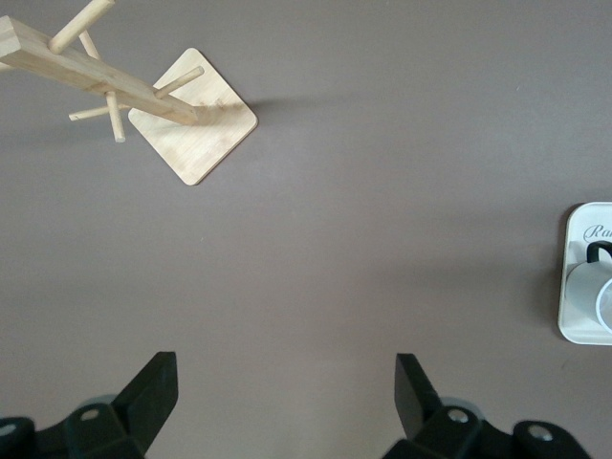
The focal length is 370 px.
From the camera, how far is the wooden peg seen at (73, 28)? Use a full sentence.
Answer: The scene depth at the wooden peg seen at (73, 28) is 28.3 centimetres.
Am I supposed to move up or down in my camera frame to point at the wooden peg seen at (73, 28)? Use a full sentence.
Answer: To line up on the wooden peg seen at (73, 28), the camera view shows the gripper should go up.
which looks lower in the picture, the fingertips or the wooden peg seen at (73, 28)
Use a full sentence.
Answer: In the picture, the fingertips appear lower than the wooden peg seen at (73, 28).
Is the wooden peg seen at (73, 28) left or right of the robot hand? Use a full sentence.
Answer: In this image, the wooden peg seen at (73, 28) sits on the gripper's left.
